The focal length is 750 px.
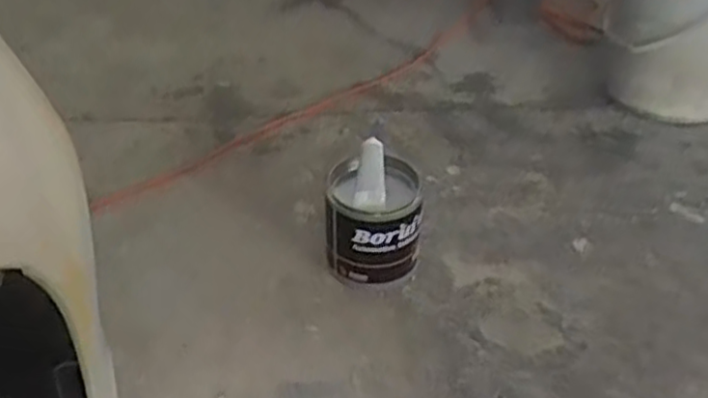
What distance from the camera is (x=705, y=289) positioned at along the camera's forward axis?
1163mm

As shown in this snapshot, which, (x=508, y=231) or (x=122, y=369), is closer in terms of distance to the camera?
(x=122, y=369)

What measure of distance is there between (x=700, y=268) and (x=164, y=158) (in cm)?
96.7

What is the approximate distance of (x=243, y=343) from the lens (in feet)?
3.52

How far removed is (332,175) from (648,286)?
52.6 centimetres

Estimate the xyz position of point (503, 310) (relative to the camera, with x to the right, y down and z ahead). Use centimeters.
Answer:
(22.6, 16.8, 112.6)

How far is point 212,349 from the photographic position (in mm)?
1060

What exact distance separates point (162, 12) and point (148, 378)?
1030 mm

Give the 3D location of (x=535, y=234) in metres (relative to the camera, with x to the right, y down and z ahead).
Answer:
(0.302, 0.058, 1.241)

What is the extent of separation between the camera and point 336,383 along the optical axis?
102.9 cm

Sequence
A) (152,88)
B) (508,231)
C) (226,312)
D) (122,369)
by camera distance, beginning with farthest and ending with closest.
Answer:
(152,88) → (508,231) → (226,312) → (122,369)

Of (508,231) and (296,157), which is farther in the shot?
(296,157)

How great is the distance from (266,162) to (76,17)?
2.385 ft

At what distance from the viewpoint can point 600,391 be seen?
3.335ft

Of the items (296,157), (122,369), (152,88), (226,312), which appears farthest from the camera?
(152,88)

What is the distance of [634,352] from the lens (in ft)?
3.46

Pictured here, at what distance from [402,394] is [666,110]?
86.4 centimetres

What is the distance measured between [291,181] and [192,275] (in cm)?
35.4

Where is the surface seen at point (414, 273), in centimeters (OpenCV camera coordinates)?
(9.5, 11.8, 117.5)

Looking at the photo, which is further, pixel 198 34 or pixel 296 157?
pixel 198 34

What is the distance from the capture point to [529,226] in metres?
1.26

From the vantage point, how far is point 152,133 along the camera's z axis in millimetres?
1422

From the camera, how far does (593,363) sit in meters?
1.05
